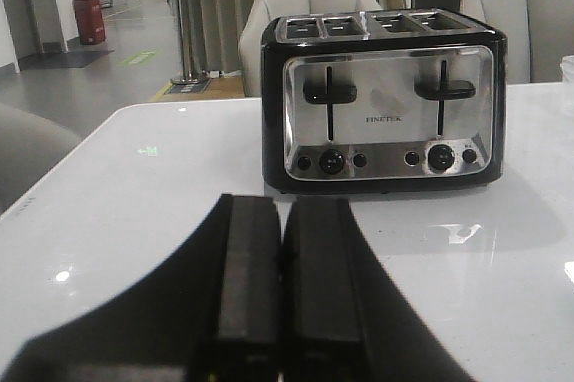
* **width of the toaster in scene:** 24.9 cm
